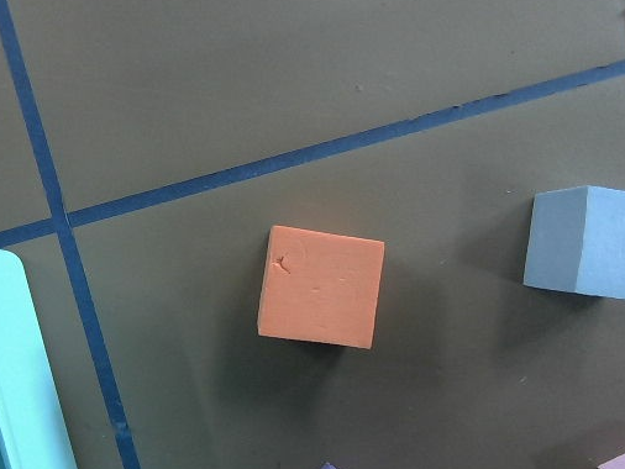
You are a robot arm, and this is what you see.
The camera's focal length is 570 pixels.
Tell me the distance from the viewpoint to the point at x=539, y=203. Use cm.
38.6cm
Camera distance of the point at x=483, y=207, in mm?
388mm
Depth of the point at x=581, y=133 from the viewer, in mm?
397mm
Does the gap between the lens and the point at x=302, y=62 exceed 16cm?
yes
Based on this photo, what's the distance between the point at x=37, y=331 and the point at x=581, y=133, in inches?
14.8in
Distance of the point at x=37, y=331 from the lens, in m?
0.341m
